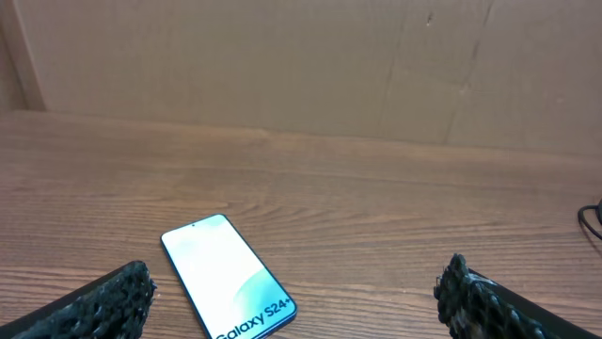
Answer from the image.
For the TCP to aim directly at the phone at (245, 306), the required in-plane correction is 1.9 inches left and 5.9 inches down.
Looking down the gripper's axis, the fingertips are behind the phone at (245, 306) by 4.5 inches.
